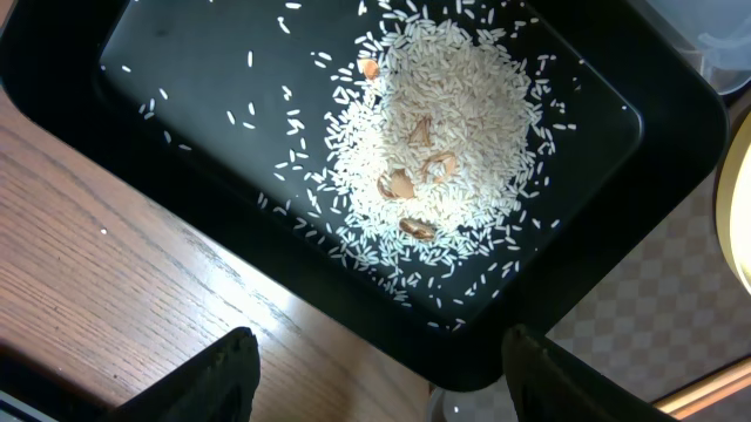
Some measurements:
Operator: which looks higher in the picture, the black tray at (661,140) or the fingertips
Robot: The black tray at (661,140).
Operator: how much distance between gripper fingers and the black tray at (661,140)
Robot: 19.1 centimeters.
